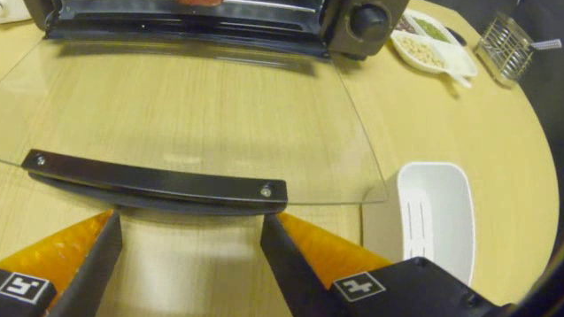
Along the viewing direction, how far away is the point at 124,57?
Answer: 220 mm
distance camera the point at 183,135
Answer: 189 mm
Is the point at 353,123 more distant from the camera than 150 mm? Return a boolean.
Answer: true
How far does the camera sit from the point at 117,25?
Answer: 195 mm
